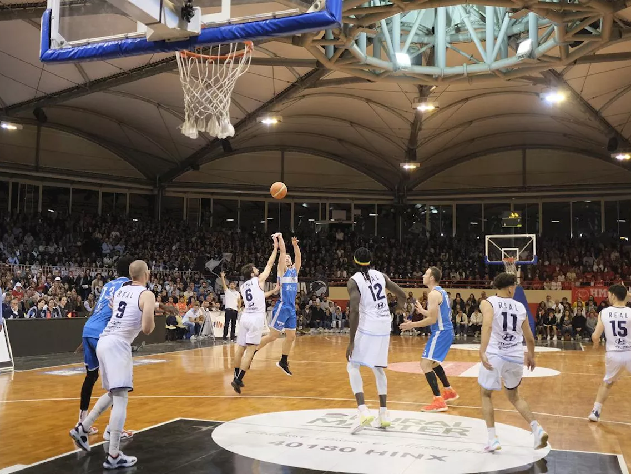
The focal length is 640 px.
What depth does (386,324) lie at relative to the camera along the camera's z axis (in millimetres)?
6985

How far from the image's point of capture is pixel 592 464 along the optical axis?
5505 mm

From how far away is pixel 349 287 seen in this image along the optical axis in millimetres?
6876

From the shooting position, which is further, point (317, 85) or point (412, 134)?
point (412, 134)

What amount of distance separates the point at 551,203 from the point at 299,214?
1328cm

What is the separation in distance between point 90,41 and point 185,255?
898 inches

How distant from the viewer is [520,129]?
1129 inches

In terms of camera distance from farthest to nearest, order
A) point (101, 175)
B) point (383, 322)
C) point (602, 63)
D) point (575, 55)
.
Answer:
point (101, 175)
point (602, 63)
point (575, 55)
point (383, 322)

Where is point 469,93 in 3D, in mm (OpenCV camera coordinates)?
(5564, -5186, 23052)

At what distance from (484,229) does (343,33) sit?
22.2 metres

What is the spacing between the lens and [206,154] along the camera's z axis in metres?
29.6

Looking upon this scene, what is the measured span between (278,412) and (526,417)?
3.02 meters

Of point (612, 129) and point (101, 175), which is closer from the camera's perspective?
point (612, 129)

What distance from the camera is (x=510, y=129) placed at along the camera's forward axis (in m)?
28.7

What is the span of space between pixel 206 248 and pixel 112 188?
220 inches

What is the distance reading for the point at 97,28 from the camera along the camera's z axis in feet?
23.1

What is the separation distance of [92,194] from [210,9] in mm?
26145

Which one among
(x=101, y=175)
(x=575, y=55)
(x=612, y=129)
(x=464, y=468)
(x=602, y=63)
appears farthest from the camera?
(x=101, y=175)

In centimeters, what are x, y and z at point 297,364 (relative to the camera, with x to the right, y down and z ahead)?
(-39, 269, 1337)

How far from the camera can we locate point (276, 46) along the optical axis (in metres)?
18.4

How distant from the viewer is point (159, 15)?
241 inches

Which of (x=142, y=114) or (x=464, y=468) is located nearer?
(x=464, y=468)

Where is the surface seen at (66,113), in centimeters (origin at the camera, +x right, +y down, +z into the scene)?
(-1040, -515, 2638)
